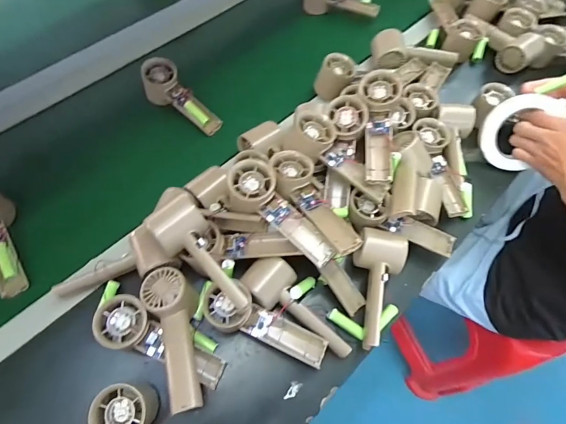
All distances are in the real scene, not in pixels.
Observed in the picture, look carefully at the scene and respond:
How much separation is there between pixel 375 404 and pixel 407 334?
339mm

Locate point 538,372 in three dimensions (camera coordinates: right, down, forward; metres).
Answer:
(0.829, 0.527, 1.187)

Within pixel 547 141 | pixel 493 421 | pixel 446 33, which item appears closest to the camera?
pixel 547 141

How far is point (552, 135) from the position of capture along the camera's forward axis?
0.550 m

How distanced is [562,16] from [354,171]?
27.74 inches

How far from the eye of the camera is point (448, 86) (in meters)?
0.755

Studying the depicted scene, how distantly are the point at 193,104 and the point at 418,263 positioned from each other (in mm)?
436

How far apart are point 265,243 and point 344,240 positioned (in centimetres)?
10.0

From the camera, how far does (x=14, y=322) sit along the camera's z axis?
41.1 cm

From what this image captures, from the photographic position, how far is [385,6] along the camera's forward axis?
2.731 ft

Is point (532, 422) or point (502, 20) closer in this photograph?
point (502, 20)

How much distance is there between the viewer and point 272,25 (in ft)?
2.628

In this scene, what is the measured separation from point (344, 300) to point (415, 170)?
0.211 metres

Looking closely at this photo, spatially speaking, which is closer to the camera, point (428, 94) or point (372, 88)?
point (372, 88)

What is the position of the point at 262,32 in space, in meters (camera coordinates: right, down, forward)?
(-0.052, -0.407, 0.795)

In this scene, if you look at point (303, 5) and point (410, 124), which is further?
point (303, 5)

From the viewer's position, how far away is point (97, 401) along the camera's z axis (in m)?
0.338

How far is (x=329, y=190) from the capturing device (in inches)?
19.94

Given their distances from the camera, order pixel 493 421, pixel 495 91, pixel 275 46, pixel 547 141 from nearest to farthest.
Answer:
pixel 547 141
pixel 495 91
pixel 275 46
pixel 493 421

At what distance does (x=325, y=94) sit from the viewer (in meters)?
0.625

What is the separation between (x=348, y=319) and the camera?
1.490 feet

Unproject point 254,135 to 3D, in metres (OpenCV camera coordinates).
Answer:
(-0.046, -0.116, 0.527)

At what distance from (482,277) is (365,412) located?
0.763 metres
